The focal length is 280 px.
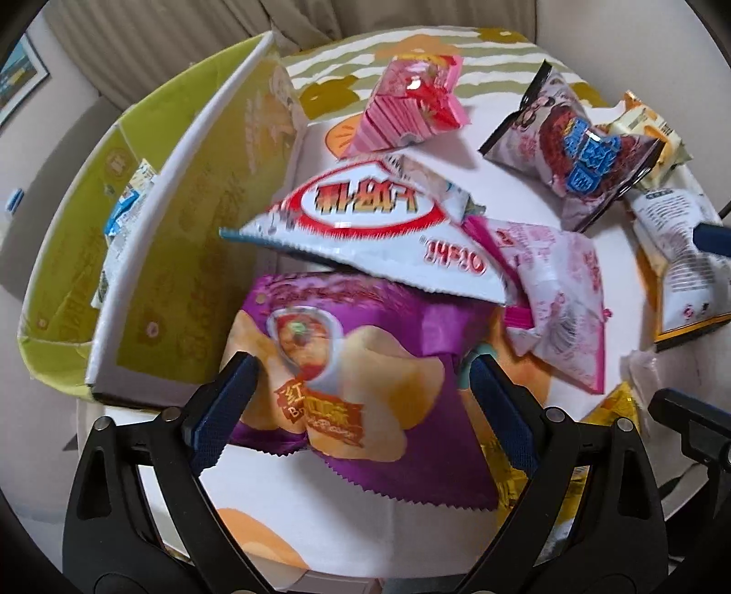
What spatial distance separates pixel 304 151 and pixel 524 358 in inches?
11.83

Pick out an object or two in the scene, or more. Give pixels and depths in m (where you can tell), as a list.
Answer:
- purple chip bag (346, 365): 0.088 m
- green cardboard box (151, 219): 0.092 m
- blue-and-white packet (123, 205)
- white-and-red Oishi bag (365, 219): 0.121 m

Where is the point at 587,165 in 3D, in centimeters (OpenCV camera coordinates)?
(15.8, -8.4, 14.0)

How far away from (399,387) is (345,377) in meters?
0.018

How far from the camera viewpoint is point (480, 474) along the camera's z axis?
8.4 cm

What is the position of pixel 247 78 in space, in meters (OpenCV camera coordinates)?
(-0.089, -0.154, 0.157)

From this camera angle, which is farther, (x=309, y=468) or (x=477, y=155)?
(x=477, y=155)

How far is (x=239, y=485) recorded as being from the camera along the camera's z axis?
0.152 meters

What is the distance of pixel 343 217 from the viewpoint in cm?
12.2

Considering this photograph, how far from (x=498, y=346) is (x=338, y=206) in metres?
0.128

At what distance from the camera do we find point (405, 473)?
83 mm

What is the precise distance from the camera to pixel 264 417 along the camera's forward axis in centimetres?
9.7

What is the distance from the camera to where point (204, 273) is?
131 millimetres

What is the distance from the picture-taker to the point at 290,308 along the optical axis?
102 millimetres

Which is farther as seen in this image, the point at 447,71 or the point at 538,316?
the point at 447,71

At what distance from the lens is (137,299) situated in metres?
0.086

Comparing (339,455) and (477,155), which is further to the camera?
(477,155)

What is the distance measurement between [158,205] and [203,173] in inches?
1.58
